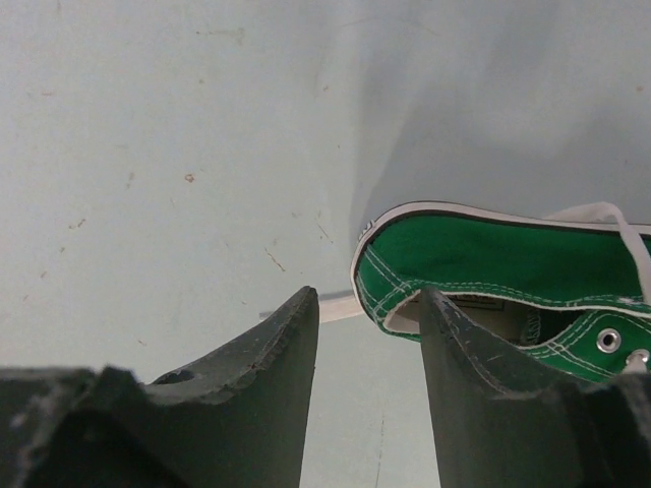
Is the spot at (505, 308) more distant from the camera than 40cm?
Nope.
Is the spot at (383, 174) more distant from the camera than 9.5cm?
Yep.
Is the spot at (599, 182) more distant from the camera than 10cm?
Yep.
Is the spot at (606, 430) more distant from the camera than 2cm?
Yep.
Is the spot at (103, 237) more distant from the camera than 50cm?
Nope.
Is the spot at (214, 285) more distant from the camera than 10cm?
Yep.
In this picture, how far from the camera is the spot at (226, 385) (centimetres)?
About 7.3cm.
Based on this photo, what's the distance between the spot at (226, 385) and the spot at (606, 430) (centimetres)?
About 5.6cm.
